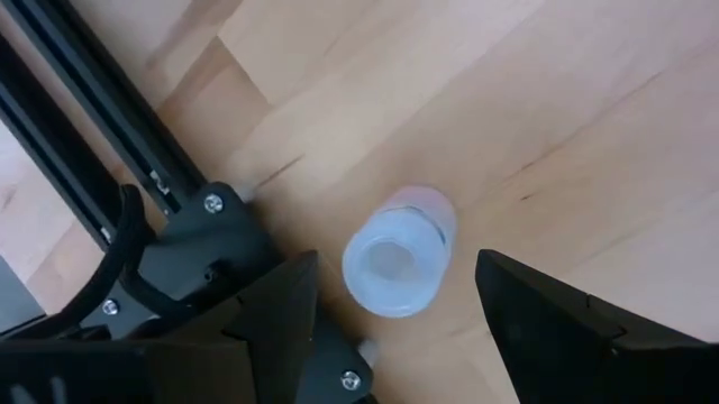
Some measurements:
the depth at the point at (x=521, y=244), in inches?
That's 6.1 inches.
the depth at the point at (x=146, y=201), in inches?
That's 7.9 inches.
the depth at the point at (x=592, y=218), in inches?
That's 5.7 inches.
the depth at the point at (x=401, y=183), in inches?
That's 6.6 inches.
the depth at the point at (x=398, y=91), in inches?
That's 6.2 inches.
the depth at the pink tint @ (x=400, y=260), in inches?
That's 4.5 inches.
